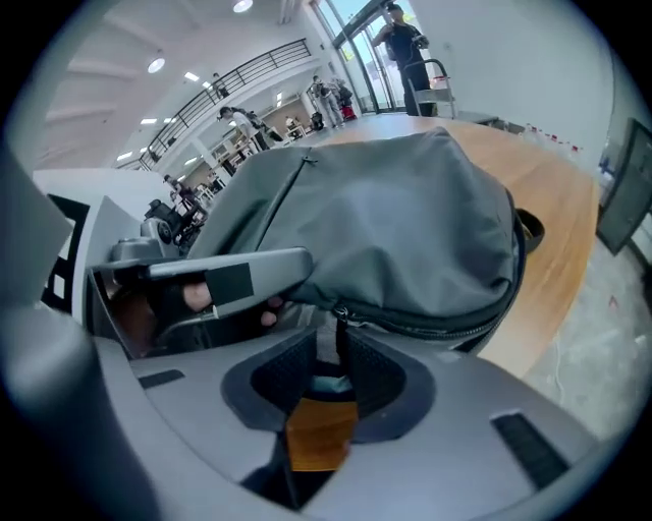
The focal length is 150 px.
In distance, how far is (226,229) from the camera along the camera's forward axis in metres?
0.225

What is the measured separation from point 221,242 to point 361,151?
26.4 cm

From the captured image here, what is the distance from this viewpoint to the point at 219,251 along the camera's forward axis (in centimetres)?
22.2

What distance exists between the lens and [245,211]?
23.3cm

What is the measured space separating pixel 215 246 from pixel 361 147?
0.281 m

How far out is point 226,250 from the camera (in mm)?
232

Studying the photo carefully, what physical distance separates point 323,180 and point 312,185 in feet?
0.061

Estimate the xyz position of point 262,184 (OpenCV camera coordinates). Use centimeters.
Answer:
(-11.5, -12.1, 24.0)

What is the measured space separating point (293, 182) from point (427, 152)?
20.0 cm

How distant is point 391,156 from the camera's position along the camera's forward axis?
182mm

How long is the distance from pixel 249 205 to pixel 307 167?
116 millimetres

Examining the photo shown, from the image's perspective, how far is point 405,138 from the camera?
177 millimetres

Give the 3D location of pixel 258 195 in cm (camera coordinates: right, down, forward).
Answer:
(-11.9, -10.0, 23.8)

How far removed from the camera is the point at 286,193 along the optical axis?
0.232 metres

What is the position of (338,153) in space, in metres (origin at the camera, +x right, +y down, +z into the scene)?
(0.016, -0.167, 0.226)

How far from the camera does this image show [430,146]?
15.1 centimetres

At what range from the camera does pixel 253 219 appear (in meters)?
0.241
